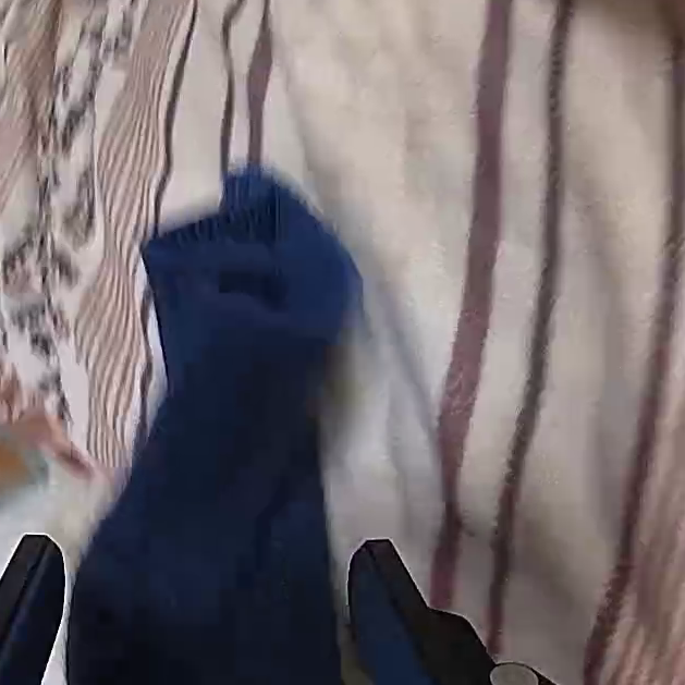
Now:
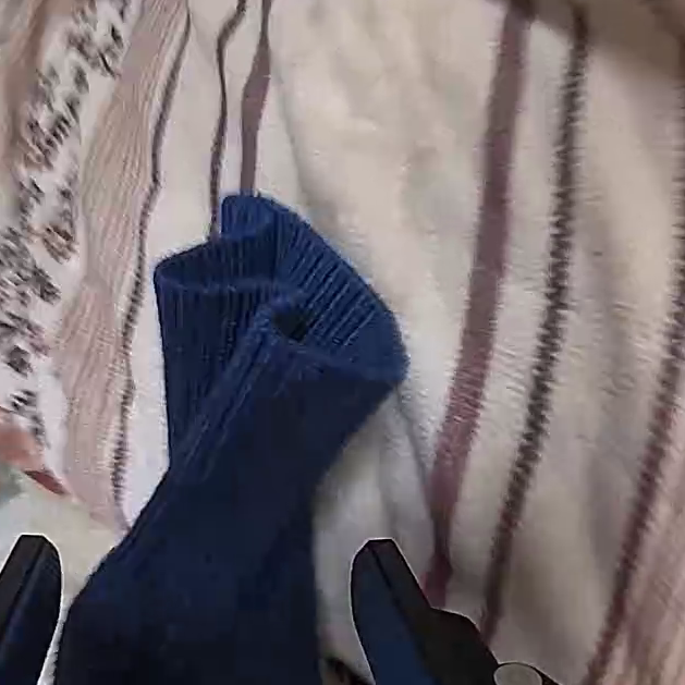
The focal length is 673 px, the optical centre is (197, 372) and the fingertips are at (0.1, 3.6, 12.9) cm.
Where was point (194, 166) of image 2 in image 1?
[204, 146]
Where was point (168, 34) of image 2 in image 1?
[175, 20]
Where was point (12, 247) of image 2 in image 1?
[34, 234]
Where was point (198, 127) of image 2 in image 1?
[207, 109]
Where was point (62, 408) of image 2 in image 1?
[85, 388]
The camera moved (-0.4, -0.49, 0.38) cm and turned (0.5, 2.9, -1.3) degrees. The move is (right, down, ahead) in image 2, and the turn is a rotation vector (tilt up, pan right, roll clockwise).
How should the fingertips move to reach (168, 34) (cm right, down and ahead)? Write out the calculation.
Same point in image 1: (175, 20)
Lens distortion: too large to triangulate
Depth by eye ≈ 16.2 cm
Right of the camera ≈ -0.8 cm
Down from the camera ≈ -9.0 cm
From the fingertips = (right, down, depth) - fingertips = (-0.8, -9.0, 16.2) - (0.1, 3.6, 12.9) = (-0.9, -12.6, 3.3) cm
Between the fingers? no
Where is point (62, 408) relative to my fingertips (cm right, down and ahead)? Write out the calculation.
Same point in image 1: (85, 388)
Lens distortion: too large to triangulate
Depth by eye ≈ 19.5 cm
Right of the camera = (x - centre x) * depth / focal length = (62 - 197) * 19.5 / 673 = -3.9 cm
Down from the camera = (y - centre y) * depth / focal length = (408 - 372) * 19.5 / 673 = 1.0 cm
From the fingertips = (right, down, depth) - fingertips = (-3.9, 1.0, 19.5) - (0.1, 3.6, 12.9) = (-4.0, -2.6, 6.6) cm
Between the fingers? no
